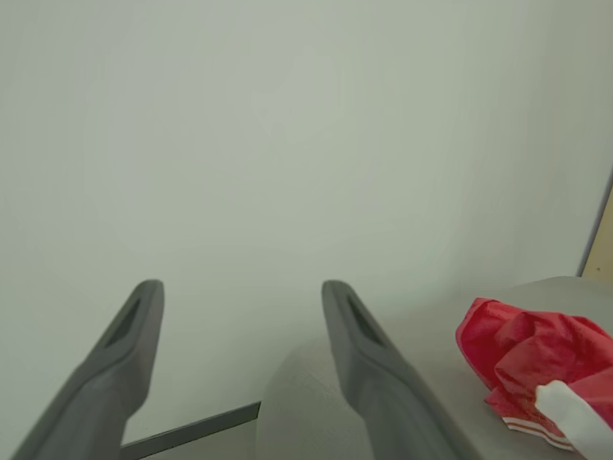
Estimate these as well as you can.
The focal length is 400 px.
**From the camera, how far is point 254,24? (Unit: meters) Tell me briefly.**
The distance from the camera to point 254,24 is 0.705 m.

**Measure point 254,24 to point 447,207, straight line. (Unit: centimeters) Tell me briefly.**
The actual distance between point 254,24 and point 447,207 is close to 75.5 cm.

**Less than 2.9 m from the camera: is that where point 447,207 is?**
yep

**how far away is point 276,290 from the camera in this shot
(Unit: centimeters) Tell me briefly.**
Point 276,290 is at a depth of 90.7 cm.

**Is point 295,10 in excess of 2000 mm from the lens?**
nope

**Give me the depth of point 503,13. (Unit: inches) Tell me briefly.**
Point 503,13 sits 43.4 in from the camera.

